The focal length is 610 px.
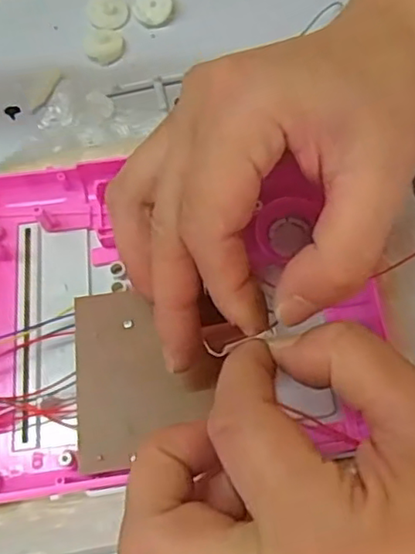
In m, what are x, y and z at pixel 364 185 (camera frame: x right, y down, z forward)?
(0.048, -0.028, 0.181)

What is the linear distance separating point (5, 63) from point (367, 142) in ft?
0.804

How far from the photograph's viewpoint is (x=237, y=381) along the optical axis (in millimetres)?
176

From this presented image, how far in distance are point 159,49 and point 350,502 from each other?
282mm

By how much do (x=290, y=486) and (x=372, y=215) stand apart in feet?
0.264

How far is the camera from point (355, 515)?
5.78 inches

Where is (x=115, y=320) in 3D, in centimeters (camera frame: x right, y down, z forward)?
(-3.6, 1.7, 25.0)

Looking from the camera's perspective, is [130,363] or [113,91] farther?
[113,91]

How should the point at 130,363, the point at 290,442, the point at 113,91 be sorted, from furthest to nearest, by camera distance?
the point at 113,91 → the point at 130,363 → the point at 290,442

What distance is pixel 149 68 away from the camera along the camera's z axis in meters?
0.339

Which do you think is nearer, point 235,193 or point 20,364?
point 235,193

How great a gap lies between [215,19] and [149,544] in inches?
11.57

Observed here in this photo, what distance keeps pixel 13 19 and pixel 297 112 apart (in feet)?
0.826

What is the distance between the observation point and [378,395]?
0.173m

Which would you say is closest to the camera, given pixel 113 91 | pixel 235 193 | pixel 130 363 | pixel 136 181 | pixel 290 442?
pixel 290 442

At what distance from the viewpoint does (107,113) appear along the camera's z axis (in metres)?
0.326

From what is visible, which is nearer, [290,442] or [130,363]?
[290,442]

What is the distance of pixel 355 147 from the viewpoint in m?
0.181

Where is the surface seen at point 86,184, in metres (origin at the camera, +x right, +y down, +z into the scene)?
(-0.054, -0.042, 0.275)

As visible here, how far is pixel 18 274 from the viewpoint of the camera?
0.882ft

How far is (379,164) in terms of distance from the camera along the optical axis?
182mm

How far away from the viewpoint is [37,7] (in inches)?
14.10

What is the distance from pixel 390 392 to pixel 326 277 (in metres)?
0.037
